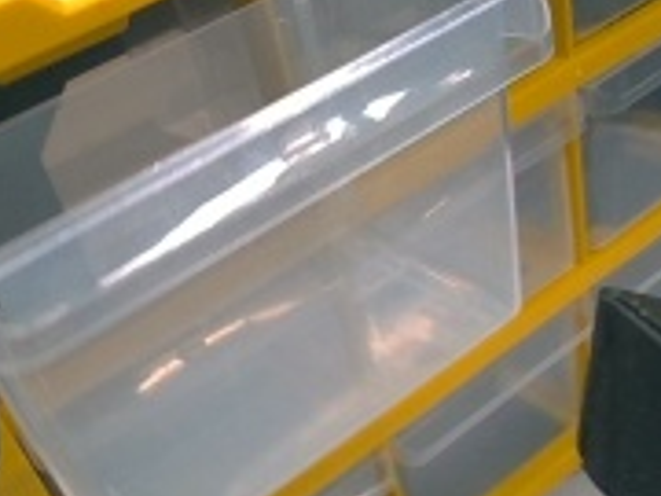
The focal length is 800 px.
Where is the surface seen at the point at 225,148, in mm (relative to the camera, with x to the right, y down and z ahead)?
(-16, -15, 123)

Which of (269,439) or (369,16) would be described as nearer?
(269,439)

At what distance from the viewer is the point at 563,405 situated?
1.337 ft

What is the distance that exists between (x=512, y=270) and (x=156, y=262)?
9.8 centimetres

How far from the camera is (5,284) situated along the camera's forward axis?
0.338 ft

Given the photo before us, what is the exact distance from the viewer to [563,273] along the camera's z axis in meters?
0.360

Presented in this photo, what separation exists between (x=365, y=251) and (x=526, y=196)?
0.589 ft

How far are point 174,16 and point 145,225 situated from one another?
4.27 inches

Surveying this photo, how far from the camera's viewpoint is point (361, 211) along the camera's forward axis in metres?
0.162

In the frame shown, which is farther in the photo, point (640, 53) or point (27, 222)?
point (640, 53)

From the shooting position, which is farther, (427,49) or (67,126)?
(67,126)

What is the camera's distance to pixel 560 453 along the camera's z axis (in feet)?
1.320

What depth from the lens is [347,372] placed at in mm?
173

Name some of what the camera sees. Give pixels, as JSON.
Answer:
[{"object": "clear drawer", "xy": [236, 273]}]

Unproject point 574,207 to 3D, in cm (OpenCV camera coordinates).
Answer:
(9.8, -1.6, 34.9)

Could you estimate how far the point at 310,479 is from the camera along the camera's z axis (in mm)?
297

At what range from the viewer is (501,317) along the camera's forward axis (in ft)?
0.638

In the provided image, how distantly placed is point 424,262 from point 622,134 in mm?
214
